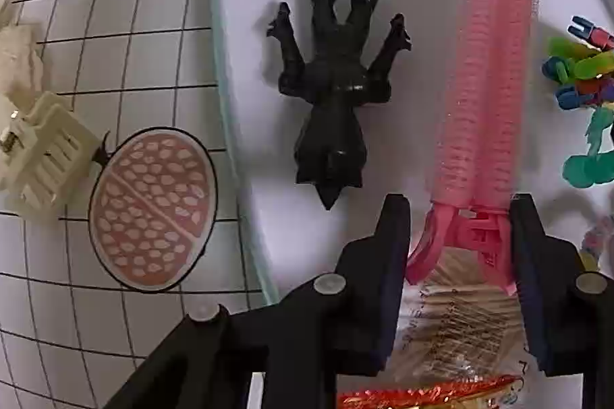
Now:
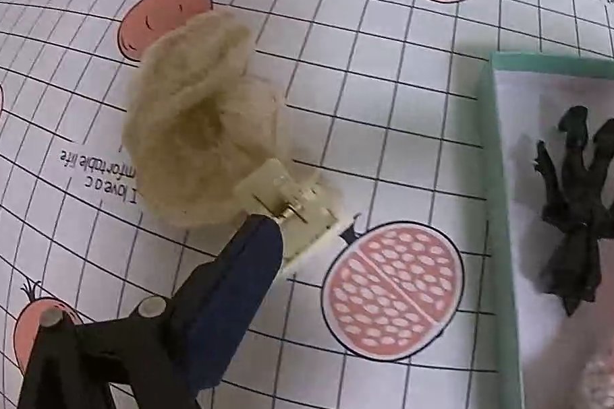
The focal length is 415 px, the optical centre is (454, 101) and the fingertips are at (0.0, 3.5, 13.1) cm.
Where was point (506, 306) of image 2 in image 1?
[246, 208]
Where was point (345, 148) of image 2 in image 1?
[94, 67]
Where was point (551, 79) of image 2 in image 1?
out of view
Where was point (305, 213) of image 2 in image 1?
[24, 140]
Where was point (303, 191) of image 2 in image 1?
[29, 118]
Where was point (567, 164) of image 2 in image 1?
[314, 22]
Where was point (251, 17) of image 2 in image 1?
out of view
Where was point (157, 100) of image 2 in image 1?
out of view
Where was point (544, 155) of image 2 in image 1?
[282, 17]
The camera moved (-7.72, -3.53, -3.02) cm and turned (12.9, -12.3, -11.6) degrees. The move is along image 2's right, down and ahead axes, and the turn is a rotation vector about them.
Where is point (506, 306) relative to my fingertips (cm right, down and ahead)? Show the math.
Match in image 1: (246, 208)
Lens distortion: too large to triangulate
Depth by eye ≈ 16.6 cm
Right of the camera ≈ 2.3 cm
Down from the camera ≈ 9.1 cm
Offset = (right, down, depth) - fingertips = (2.3, 9.1, 16.6) - (0.0, 3.5, 13.1) = (2.3, 5.6, 3.5) cm
Between the fingers? no
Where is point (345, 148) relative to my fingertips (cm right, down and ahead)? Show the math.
Match in image 1: (94, 67)
Lens distortion: too large to triangulate
Depth by eye ≈ 20.6 cm
Right of the camera ≈ -5.6 cm
Down from the camera ≈ 2.4 cm
Offset = (right, down, depth) - fingertips = (-5.6, 2.4, 20.6) - (0.0, 3.5, 13.1) = (-5.6, -1.1, 7.5) cm
Between the fingers? no
